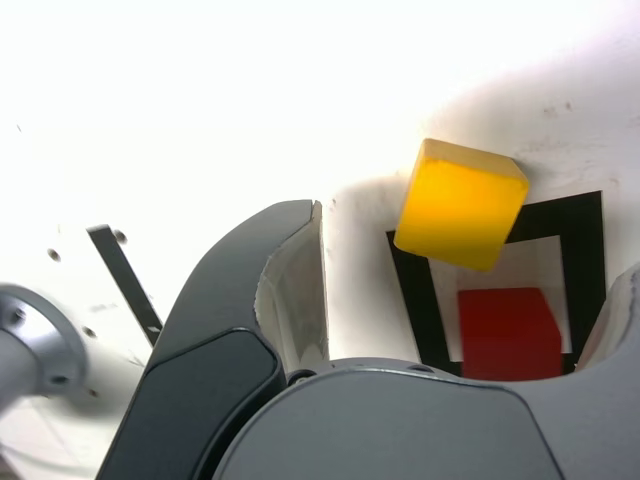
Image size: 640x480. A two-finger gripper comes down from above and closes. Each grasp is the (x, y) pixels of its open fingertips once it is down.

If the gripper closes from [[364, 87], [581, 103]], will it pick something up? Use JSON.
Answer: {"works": false, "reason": "misses"}

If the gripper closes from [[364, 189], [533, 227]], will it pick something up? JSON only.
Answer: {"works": true}

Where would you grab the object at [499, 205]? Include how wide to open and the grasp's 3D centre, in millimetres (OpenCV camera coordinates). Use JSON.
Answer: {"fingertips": [[385, 174], [522, 214]], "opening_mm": 63, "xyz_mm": [62, -21, 177]}

